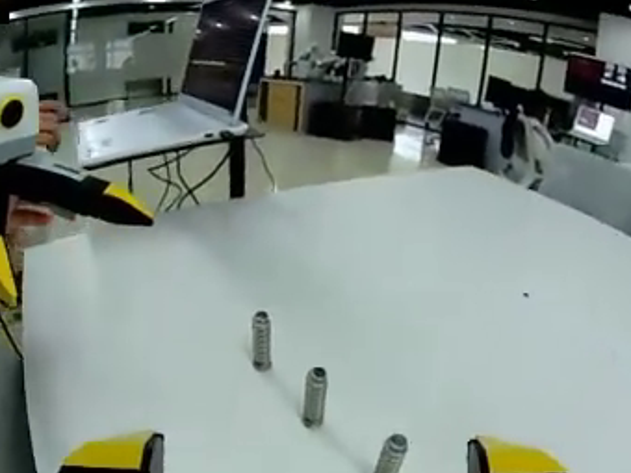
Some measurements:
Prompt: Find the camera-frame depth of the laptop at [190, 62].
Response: Approximately 0.778 m.

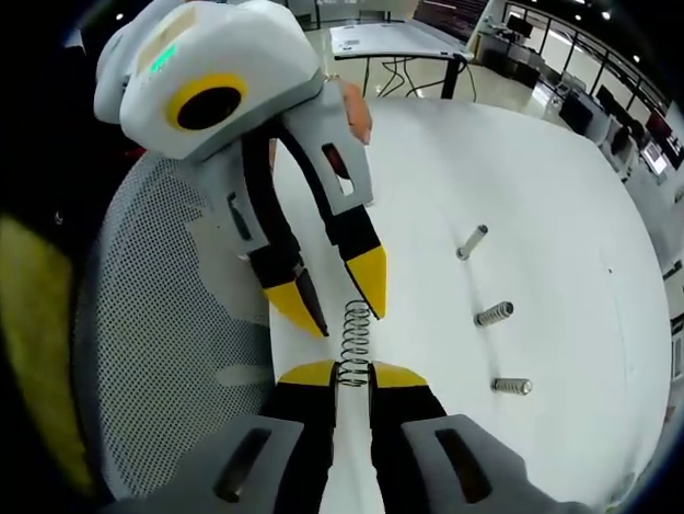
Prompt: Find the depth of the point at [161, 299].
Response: Approximately 0.158 m.

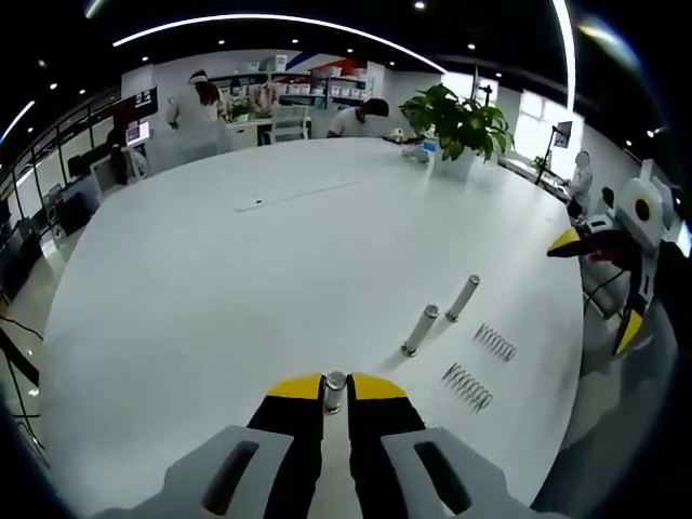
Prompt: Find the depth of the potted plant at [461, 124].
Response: Approximately 0.532 m.

